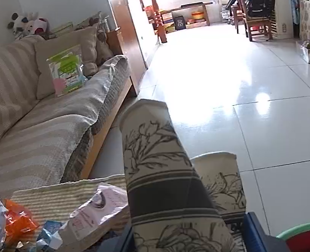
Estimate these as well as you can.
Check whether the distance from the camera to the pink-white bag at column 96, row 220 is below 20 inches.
yes
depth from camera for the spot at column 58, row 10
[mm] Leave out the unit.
1736
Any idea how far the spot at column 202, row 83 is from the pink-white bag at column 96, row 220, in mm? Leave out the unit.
1663
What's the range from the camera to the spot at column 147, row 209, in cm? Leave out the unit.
8.6
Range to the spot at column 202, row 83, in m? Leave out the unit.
1.824
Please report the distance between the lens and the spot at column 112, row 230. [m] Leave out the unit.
0.326
